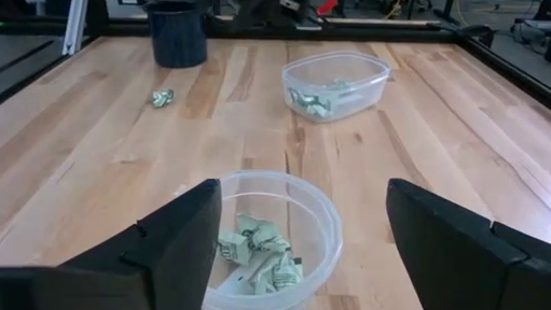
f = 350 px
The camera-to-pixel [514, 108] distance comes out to forty-seven centimetres.
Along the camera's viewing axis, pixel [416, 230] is nine centimetres out.
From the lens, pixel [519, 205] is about thirty-one centimetres away.
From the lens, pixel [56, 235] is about twenty-seven centimetres away.
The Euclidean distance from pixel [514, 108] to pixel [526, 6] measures four hundred ninety centimetres.
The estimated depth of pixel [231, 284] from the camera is twenty-three centimetres.
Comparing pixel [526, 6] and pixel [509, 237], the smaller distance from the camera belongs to pixel [509, 237].
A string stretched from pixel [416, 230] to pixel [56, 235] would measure twenty-eight centimetres.
